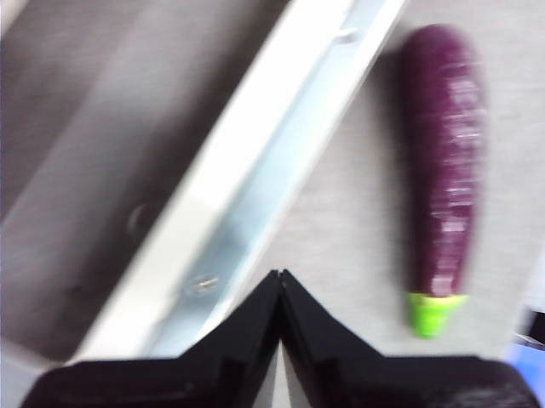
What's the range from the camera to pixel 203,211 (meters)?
0.159 meters

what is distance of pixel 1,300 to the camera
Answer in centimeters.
17.7 centimeters

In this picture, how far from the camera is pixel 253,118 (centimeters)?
16.5 centimeters

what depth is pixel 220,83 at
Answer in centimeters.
20.3 centimeters

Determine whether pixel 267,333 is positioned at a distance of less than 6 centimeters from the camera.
no

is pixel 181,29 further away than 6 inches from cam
yes

